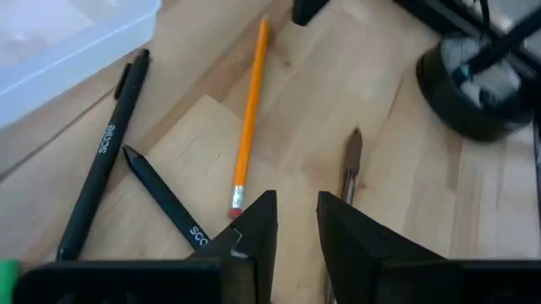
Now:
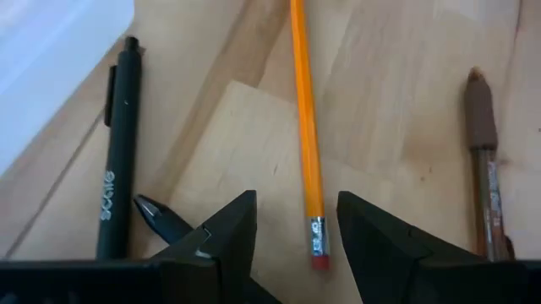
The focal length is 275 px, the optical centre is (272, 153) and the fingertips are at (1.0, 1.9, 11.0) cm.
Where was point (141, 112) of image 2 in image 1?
[139, 97]
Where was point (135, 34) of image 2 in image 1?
[149, 48]
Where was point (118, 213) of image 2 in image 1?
[110, 152]
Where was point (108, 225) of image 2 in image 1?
[103, 156]
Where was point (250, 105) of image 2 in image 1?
[213, 113]
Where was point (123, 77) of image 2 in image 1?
[135, 72]
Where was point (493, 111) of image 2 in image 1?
[361, 153]
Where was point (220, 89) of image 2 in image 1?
[196, 98]
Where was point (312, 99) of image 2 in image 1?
[253, 119]
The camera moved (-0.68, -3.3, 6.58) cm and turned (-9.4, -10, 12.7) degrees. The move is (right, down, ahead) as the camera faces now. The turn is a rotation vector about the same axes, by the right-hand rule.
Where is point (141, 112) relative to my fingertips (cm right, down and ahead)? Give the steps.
In image 1: (139, 97)
Lens distortion: small
With the camera's turn undone = (139, 97) rotated by (9.4, 10, -12.7) degrees = (177, 79)
Disparity in x = 177 − 141 = 36 px
Pixels from centre = 177 − 272 = -95 px
Depth = (focal length × move right − pixels from centre × move ahead) ÷ disparity = (275 × (-0.68) − (-95) × 6.58) ÷ 36 = (-187 − (-625.1)) ÷ 36 = 438.1 ÷ 36 = 12.2 cm
Right of the camera = (x − centre x) × depth ÷ focal length = (141 − 272) × 12.2 ÷ 275 = -5.8 cm
Down from the camera = (y − centre y) × depth ÷ focal length = (112 − 153) × 12.2 ÷ 275 = -1.8 cm
From the fingertips = (right, down, depth) − fingertips = (-5.8, -1.8, 12.2) − (1.0, 1.9, 11.0) = (-6.8, -3.7, 1.2) cm
Would closing now pinch that exact spot? no
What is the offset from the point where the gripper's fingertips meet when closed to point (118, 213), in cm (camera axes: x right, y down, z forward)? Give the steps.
In image 1: (110, 152)
Lens distortion: small
With the camera's turn undone = (110, 152) rotated by (9.4, 10, -12.7) degrees = (167, 137)
Disparity in y = 137 − 213 = -76 px
Pixels from centre = 137 − 153 = -16 px
Depth = (focal length × move down − pixels from centre × move ahead) ÷ disparity = (275 × (-3.3) − (-16) × 6.58) ÷ (-76) = (-907.5 − (-105.28)) ÷ (-76) = -802.22 ÷ (-76) = 10.6 cm
Right of the camera = (x − centre x) × depth ÷ focal length = (118 − 272) × 10.6 ÷ 275 = -5.9 cm
Down from the camera = (y − centre y) × depth ÷ focal length = (213 − 153) × 10.6 ÷ 275 = 2.3 cm
From the fingertips = (right, down, depth) − fingertips = (-5.9, 2.3, 10.6) − (1.0, 1.9, 11.0) = (-6.9, 0.4, -0.4) cm
Would closing now pinch that exact spot? no
